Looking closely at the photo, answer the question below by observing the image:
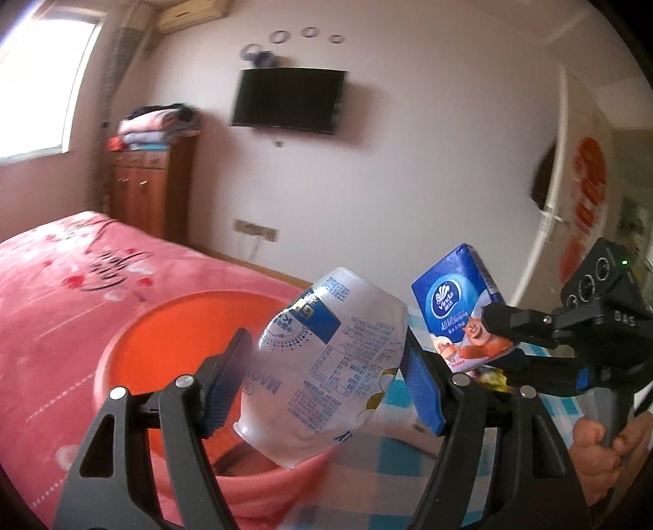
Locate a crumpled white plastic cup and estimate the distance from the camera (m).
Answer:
(327, 375), 0.102 m

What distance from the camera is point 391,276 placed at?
1.603 metres

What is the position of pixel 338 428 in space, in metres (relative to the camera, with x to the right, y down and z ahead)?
(0.007, 0.071, 0.092)

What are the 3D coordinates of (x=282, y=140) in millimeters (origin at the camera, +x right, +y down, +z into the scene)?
(-261, -822, 1473)

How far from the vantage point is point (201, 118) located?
1504 mm

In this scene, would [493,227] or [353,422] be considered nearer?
[353,422]

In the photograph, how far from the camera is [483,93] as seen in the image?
103.0cm

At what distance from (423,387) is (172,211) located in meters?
2.028

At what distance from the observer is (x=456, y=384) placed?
7.1 centimetres

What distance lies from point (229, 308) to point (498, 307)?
0.847 feet

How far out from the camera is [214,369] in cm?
8.1

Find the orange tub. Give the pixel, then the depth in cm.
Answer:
[163, 338], 20.9 cm

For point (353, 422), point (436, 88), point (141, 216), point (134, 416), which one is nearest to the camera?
point (134, 416)

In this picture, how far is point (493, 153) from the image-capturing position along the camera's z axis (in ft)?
3.782

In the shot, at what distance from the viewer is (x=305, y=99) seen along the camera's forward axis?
1261 millimetres

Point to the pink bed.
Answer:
(61, 285)

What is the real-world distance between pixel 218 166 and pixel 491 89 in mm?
1974

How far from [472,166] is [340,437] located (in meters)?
1.595

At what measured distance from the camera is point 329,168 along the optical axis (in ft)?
4.813

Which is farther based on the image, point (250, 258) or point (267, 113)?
point (250, 258)
